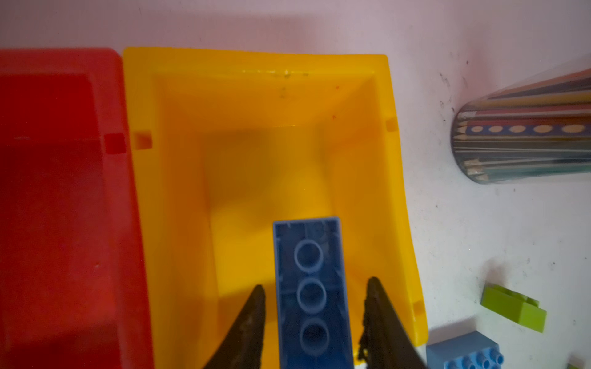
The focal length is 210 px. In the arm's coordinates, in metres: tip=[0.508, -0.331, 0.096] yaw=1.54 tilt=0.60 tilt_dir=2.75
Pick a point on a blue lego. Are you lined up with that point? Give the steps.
Blue lego: pixel (307, 243)
Spot straight below the gripper: (295, 301)
Gap right in the picture ~ 0.005 m
Gap up in the picture ~ 0.024 m
Picture right, in the arm's axes = (cos(yaw), sin(yaw)) = (cos(1.54), sin(1.54)) = (0.031, 1.000)
Picture up, in the arm's axes = (-sin(yaw), cos(yaw)) = (-1.000, 0.031)
Move = gap right * picture right + gap up * picture up = 0.005 * (0.031, 1.000) + 0.024 * (-1.000, 0.031) = (-0.024, 0.006) m
Target = tip + move = (0.508, -0.331) + (-0.024, 0.006) = (0.484, -0.325) m
Length of the move = sqrt((-0.024)**2 + 0.006**2) = 0.025 m
Lined up (within 0.02 m)? 0.025 >= 0.02, so no
